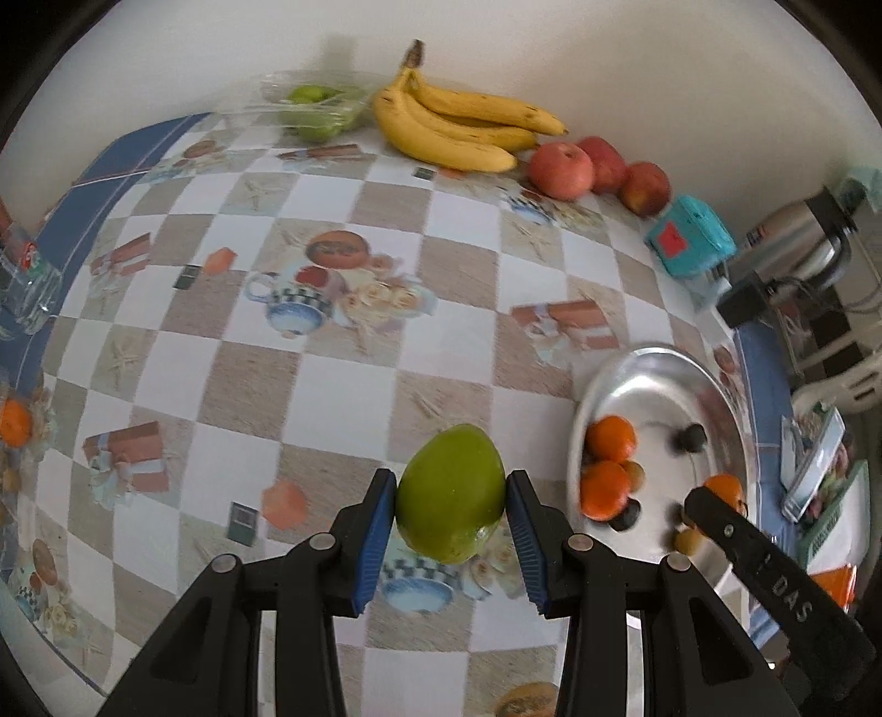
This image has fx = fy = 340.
Input: Given a maximum jaw aperture of 6 centimetres, is the green fruit at <451, 488> too wide to be grasped between the jaws?
Options: Yes | No
Output: No
Input: Left or right: which way does the green fruit at <451, 488> travel to reach the orange at <604, 481> in this shot?
Options: right | left
Output: right
Input: Pretend the robot grabs the green fruit at <451, 488> and brings it to the steel bowl at <656, 386>. Does the gripper carry it left or right in the frame?
Options: right | left
Output: right
Input: depth check: moving the green fruit at <451, 488> to the steel bowl at <656, 386>, does it go closer to the camera or farther from it?
Options: farther | closer
Output: farther
Input: In this wrist-camera image, is the green fruit at <451, 488> closer to the camera than the orange at <604, 481> or farther from it?
Options: closer | farther
Output: closer
